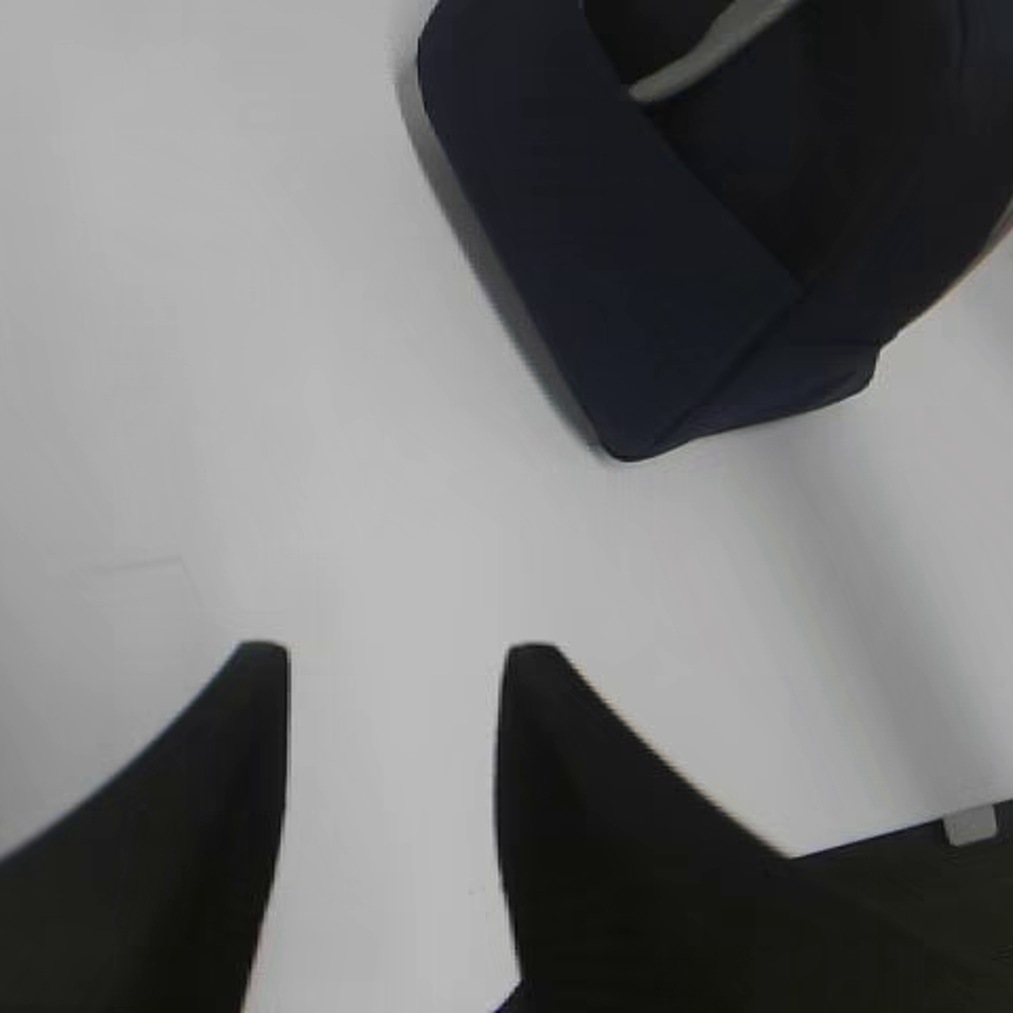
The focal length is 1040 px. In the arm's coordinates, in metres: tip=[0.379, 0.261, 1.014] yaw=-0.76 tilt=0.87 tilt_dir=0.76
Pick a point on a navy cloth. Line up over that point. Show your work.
Navy cloth: pixel (718, 247)
Where the gripper would land: (342, 945)
Offset right in the image ≈ 0.121 m
Offset up in the image ≈ 0.212 m
Image right, in the arm's axes = (cos(yaw), sin(yaw)) = (cos(-0.76), sin(-0.76)) = (0.725, -0.689)
Image up, in the arm's axes = (-sin(yaw), cos(yaw)) = (0.689, 0.725)
Move = offset right × image right + offset up × image up = 0.121 × (0.725, -0.689) + 0.212 × (0.689, 0.725) = (0.234, 0.070) m
New position = tip + move = (0.379, 0.261) + (0.234, 0.070) = (0.613, 0.331) m
Distance to move = √(0.234² + 0.070²) = 0.244 m
Lined up before moving (within 0.02 m)? 0.244 ≥ 0.02, so no
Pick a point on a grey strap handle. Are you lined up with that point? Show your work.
Grey strap handle: pixel (695, 68)
Where the gripper would land: (342, 945)
Offset right in the image ≈ 0.108 m
Offset up in the image ≈ 0.260 m
Image right, in the arm's axes = (cos(yaw), sin(yaw)) = (cos(-0.76), sin(-0.76)) = (0.725, -0.689)
Image up, in the arm's axes = (-sin(yaw), cos(yaw)) = (0.689, 0.725)
Move = offset right × image right + offset up × image up = 0.108 × (0.725, -0.689) + 0.260 × (0.689, 0.725) = (0.257, 0.114) m
New position = tip + move = (0.379, 0.261) + (0.257, 0.114) = (0.636, 0.375) m
Distance to move = √(0.257² + 0.114²) = 0.281 m
Lined up (within 0.02 m)? 0.281 ≥ 0.02, so no
